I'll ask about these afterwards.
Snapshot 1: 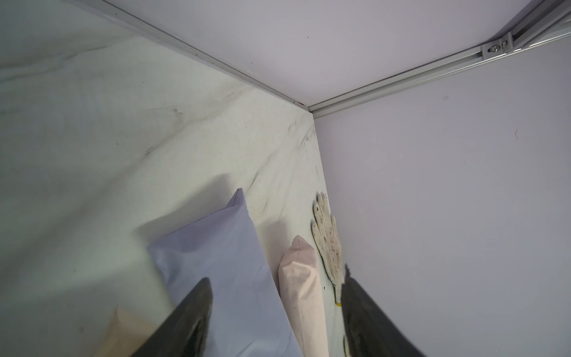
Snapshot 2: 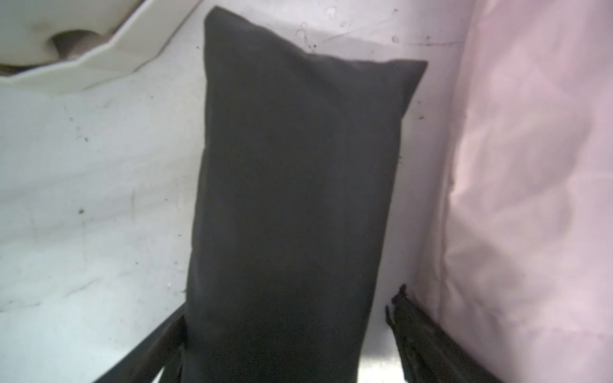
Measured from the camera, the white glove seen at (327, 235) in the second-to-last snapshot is 42.9 cm away.
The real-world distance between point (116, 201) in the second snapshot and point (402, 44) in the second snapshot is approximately 14.4 cm.
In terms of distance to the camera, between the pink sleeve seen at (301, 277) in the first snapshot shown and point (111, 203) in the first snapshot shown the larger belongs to the pink sleeve seen at (301, 277) in the first snapshot shown.
